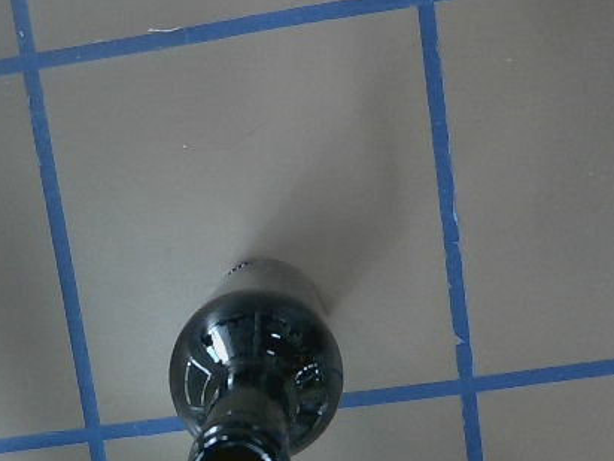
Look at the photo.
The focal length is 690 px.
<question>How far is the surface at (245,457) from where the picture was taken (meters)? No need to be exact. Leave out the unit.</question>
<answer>0.20</answer>
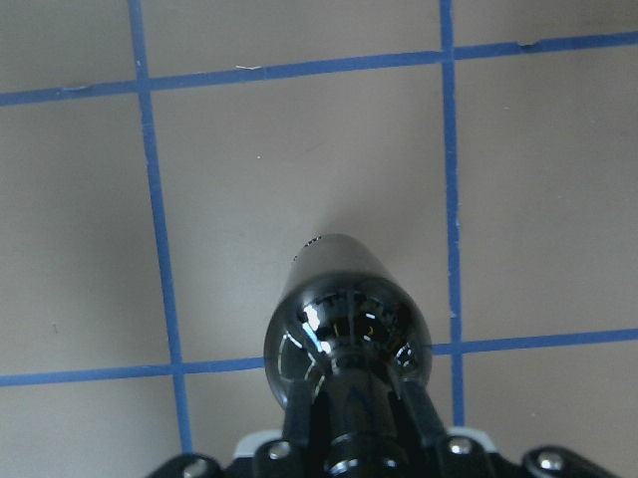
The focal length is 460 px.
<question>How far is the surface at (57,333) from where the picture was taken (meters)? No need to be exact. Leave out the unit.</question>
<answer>0.40</answer>
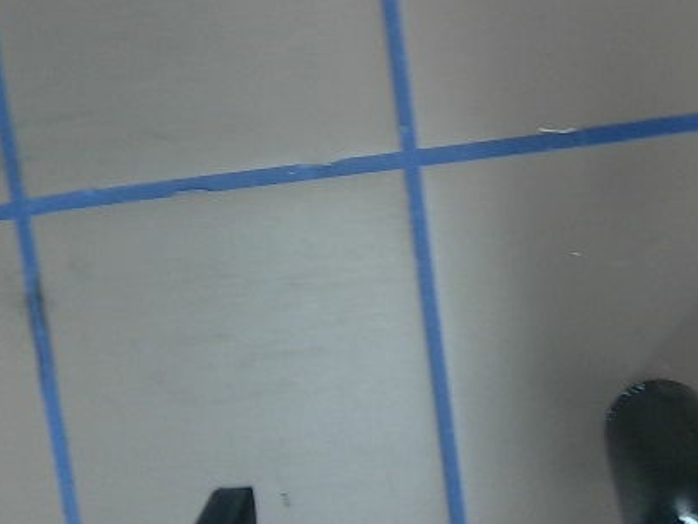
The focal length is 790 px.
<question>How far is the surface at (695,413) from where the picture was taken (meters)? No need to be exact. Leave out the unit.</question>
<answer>0.38</answer>
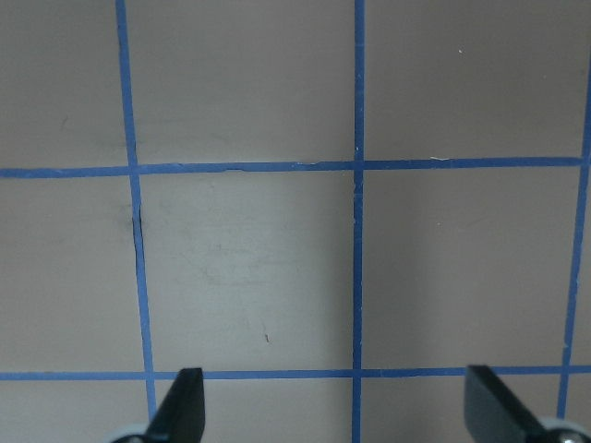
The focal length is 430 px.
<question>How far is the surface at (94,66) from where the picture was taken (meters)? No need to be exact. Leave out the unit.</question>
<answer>0.44</answer>
